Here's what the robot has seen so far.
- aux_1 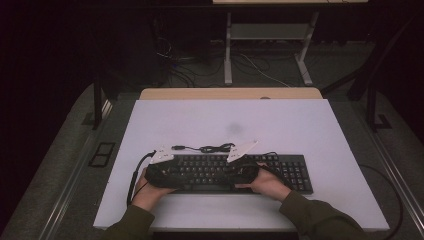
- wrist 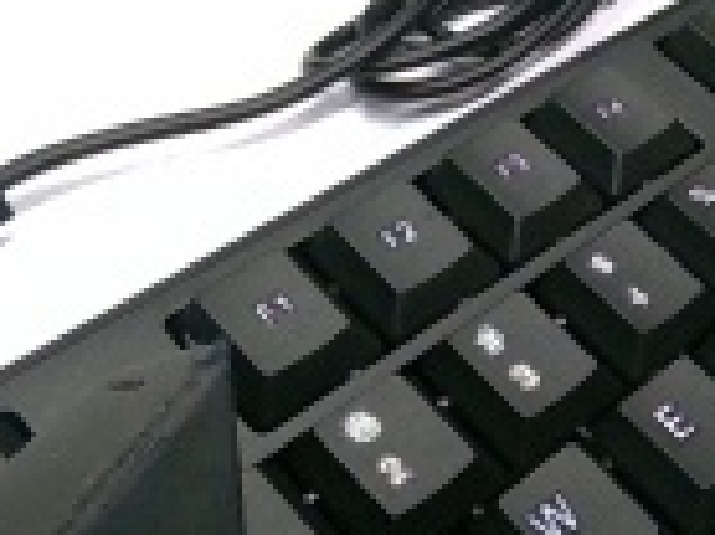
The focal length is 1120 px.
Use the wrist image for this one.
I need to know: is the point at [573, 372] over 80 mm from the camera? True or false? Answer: true
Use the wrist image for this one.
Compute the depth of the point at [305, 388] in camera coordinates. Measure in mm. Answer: around 129 mm
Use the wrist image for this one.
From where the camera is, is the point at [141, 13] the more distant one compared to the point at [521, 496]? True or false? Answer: true
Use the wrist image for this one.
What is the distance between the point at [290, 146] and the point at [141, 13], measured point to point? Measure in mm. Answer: around 40 mm
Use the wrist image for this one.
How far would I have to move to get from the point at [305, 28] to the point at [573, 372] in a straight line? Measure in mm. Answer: around 94 mm
